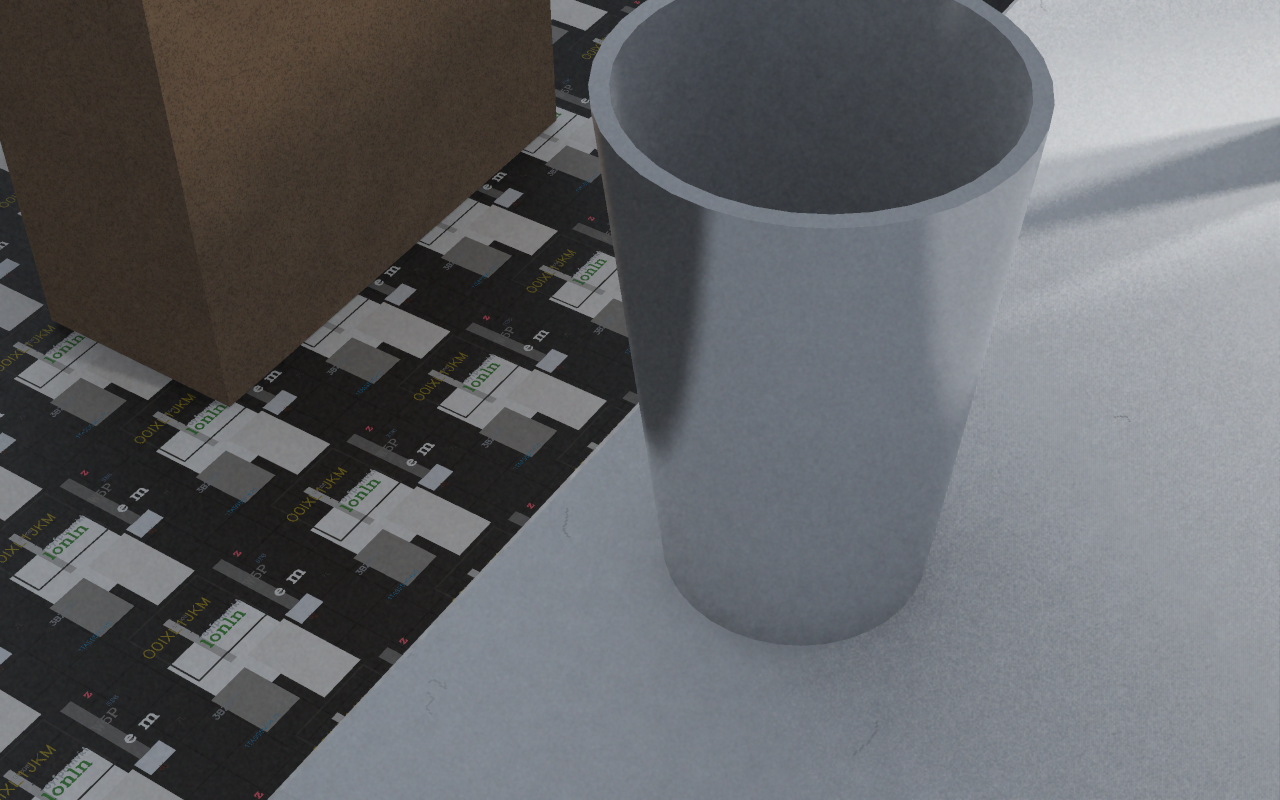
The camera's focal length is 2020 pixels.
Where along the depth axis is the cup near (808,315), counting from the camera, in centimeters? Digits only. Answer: 27.9
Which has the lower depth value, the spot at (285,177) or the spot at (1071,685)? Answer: spot at (1071,685)
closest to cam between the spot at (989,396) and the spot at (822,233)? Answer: spot at (822,233)
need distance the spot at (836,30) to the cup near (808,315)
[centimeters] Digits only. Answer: 6.1
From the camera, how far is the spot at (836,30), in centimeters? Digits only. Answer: 31.7
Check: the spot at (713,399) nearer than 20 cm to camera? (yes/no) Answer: No
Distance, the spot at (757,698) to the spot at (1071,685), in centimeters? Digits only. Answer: 5.2
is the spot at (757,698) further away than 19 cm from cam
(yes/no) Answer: Yes
